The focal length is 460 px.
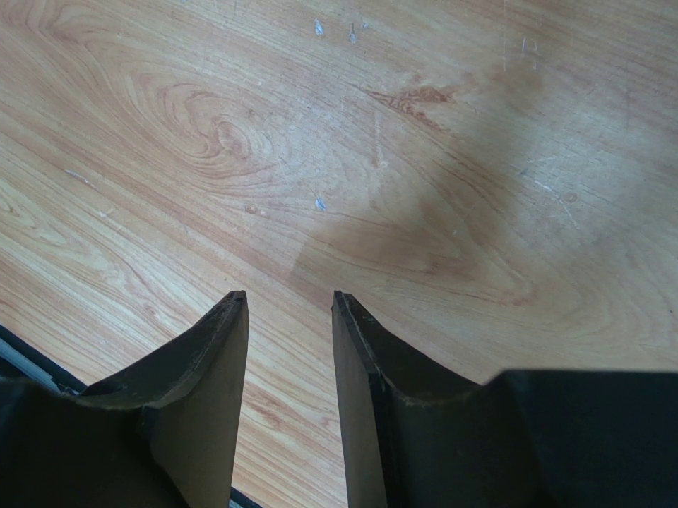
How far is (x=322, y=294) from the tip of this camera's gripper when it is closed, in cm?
2.4

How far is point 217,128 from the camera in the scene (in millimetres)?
158

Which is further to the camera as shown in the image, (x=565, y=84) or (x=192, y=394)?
(x=565, y=84)

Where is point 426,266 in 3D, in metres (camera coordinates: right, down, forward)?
(0.028, 0.004, 0.155)

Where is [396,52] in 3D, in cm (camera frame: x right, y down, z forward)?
(1.6, -5.9, 13.4)

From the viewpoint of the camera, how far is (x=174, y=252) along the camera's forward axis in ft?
0.603

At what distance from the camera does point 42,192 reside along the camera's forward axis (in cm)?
19.5

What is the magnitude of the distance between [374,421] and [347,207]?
0.091 m

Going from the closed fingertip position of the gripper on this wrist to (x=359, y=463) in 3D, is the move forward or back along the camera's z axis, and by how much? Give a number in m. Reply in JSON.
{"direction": "back", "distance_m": 0.054}

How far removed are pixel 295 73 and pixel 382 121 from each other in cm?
3.2

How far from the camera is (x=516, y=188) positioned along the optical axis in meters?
0.138

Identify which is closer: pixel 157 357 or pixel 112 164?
pixel 157 357

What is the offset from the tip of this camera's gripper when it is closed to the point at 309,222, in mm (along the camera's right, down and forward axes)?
(6, -28, 13)

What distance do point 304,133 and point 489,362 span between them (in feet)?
0.326

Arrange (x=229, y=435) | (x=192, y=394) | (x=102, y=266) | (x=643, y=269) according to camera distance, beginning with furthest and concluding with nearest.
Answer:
(x=102, y=266)
(x=643, y=269)
(x=229, y=435)
(x=192, y=394)

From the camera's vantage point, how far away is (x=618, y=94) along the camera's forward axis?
0.123 meters

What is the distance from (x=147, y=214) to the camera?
181 mm

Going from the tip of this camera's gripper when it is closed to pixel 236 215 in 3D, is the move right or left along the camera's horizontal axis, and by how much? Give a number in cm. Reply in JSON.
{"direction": "left", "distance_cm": 2.2}

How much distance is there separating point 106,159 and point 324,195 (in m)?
0.095

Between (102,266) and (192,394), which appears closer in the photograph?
(192,394)

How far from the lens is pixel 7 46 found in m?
0.172

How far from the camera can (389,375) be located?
0.080m

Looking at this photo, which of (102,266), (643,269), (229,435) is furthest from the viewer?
(102,266)

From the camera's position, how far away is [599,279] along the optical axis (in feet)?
0.462

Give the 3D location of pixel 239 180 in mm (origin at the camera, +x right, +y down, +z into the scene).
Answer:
(-37, -27, 163)

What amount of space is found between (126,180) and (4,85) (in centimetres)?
7.1

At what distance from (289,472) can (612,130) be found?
7.24 inches
